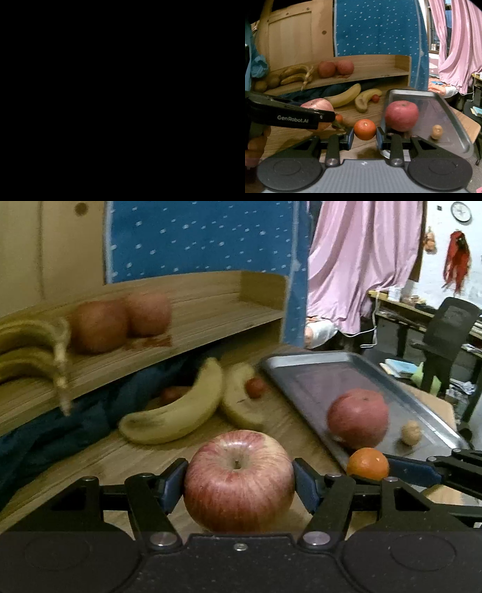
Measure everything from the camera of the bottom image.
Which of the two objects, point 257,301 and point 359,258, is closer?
point 257,301

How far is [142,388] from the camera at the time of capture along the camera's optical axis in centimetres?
26.7

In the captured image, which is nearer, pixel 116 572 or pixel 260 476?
pixel 116 572

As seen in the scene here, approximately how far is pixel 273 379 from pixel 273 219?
0.373m

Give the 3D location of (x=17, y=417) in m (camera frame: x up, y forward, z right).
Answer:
(-0.017, 0.159, -0.188)

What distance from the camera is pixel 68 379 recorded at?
206mm

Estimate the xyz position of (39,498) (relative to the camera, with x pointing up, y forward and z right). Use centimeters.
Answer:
(-8.7, 16.4, -17.7)

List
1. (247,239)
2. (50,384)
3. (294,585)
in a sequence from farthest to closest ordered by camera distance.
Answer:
1. (247,239)
2. (50,384)
3. (294,585)

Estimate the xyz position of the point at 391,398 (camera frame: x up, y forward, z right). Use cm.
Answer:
(-0.1, 34.9, 22.6)

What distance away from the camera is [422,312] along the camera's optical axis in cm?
157.3

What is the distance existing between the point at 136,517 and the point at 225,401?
212mm

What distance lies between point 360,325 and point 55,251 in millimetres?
2127

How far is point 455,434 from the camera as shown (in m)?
0.255

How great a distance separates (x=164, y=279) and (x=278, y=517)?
36.4 centimetres

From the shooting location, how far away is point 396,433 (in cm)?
27.8

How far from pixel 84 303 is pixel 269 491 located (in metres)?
0.268

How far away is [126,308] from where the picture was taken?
0.902 ft

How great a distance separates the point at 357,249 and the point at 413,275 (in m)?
0.564

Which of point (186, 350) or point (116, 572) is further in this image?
point (186, 350)

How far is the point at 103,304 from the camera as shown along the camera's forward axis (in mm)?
245

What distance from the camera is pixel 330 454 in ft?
0.813

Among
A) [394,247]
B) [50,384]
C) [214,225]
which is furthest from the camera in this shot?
[394,247]

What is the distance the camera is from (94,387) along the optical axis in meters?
0.221
